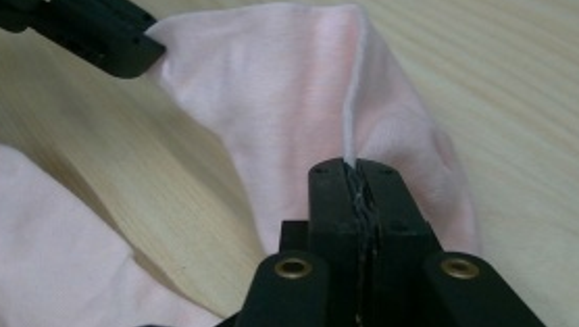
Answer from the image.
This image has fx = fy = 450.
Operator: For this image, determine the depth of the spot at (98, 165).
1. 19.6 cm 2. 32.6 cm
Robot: 1
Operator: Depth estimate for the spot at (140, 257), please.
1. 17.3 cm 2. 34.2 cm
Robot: 1
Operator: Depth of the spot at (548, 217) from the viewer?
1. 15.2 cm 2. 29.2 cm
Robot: 1
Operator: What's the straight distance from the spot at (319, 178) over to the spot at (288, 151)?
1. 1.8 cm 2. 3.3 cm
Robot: 2
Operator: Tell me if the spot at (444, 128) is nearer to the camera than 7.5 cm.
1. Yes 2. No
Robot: 2
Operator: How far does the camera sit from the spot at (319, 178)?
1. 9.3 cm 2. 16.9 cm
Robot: 1
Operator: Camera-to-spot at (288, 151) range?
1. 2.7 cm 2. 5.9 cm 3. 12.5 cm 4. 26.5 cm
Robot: 3
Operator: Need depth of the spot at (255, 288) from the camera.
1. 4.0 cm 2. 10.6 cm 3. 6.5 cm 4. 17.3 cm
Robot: 3
